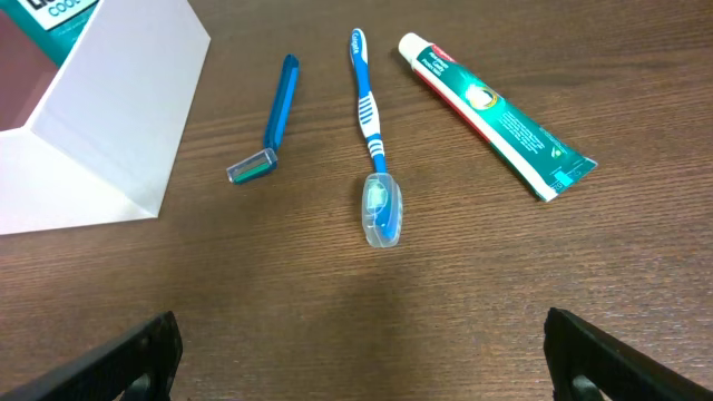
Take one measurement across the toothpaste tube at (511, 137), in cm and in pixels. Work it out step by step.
True size ≈ 12.4 cm
Edge pixels: (411, 65), (573, 183)
Size in the image = √((573 − 411)² + (183 − 65)²) = 200 px
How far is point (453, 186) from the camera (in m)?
0.21
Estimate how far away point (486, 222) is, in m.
0.19
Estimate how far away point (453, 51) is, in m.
0.26
